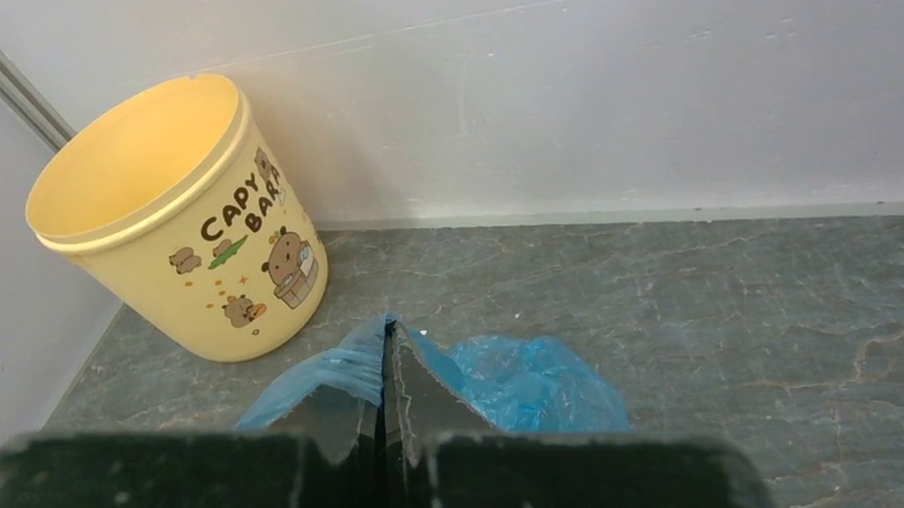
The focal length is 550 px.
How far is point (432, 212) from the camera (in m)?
0.683
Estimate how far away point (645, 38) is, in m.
0.457
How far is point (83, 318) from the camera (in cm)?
78.8
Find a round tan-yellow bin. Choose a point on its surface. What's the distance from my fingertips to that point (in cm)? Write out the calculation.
Where the fingertips would meet: at (383, 333), depth: about 15.0 cm
Round tan-yellow bin: at (161, 203), depth: about 44.4 cm
Ahead = object depth - fingertip depth = 44.4 - 15.0 = 29.4 cm
Right of the fingertips: about -18.3 cm
Down from the fingertips: about -7.2 cm
Total distance = sqrt(ahead^2 + right^2 + down^2) = sqrt(29.4^2 + (-18.3)^2 + (-7.2)^2) = 35.4 cm
